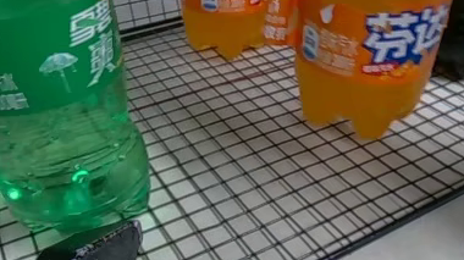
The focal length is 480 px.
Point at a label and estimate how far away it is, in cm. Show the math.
Pixel: (32, 64)
Opposite edges: (14, 17), (28, 112)
Apparent span = sqrt((28 - 14)^2 + (112 - 17)^2) = 96 px
Physical span ≈ 3.2 cm
Distance = focal length * physical span / apparent span = 480 * 3.2 / 96 = 16.0 cm
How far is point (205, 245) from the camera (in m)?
0.21
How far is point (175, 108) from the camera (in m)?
0.29
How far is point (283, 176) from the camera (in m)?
0.24
